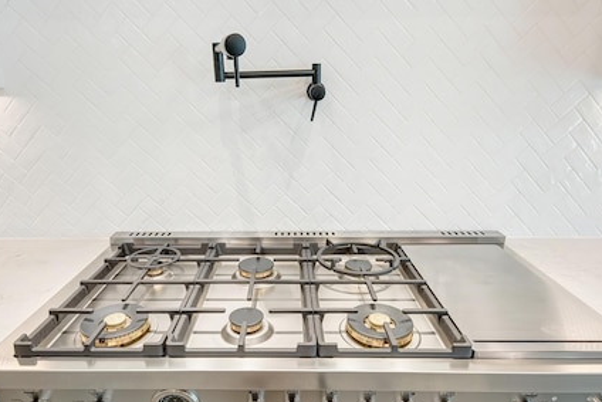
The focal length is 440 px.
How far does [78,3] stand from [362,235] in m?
0.98

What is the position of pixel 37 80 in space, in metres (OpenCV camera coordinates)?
(-0.72, -0.33, 1.17)

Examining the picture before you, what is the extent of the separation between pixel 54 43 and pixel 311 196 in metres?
0.81

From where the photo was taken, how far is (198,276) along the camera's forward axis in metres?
1.01

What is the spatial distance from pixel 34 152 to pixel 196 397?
2.94 ft

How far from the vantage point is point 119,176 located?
1.24m

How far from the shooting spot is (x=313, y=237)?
1.25m

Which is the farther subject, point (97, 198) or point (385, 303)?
point (97, 198)

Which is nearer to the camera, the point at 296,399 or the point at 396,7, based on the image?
the point at 296,399

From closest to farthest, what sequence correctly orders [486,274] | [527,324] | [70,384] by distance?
[70,384]
[527,324]
[486,274]

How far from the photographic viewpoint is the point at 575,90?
1221 mm

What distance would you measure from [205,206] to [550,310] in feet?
2.93

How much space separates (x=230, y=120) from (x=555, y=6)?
88 cm

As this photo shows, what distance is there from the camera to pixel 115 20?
114 cm

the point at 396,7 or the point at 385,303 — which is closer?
the point at 385,303

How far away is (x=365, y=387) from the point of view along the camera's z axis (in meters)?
0.71

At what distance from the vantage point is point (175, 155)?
4.03ft

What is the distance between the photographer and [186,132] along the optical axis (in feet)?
3.99

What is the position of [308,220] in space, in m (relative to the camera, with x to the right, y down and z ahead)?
(0.02, 0.06, 1.29)

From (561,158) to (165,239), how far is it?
114 centimetres

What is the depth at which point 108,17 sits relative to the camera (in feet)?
3.73

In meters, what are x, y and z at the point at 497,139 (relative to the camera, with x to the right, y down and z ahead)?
(0.54, -0.17, 1.25)

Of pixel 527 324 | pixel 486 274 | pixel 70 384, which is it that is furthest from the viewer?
pixel 486 274
